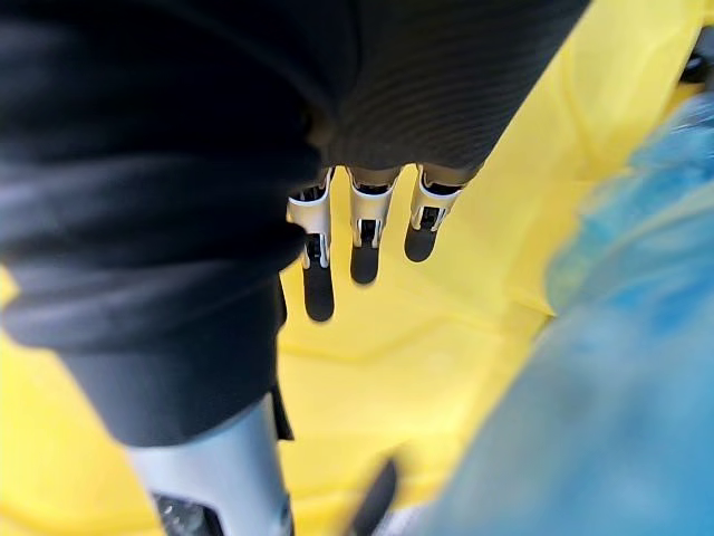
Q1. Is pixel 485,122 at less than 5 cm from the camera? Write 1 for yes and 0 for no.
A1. 0

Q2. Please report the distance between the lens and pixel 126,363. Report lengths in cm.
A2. About 5.0 cm

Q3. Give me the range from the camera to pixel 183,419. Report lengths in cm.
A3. About 5.5 cm

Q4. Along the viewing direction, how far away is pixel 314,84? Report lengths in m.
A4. About 0.050 m

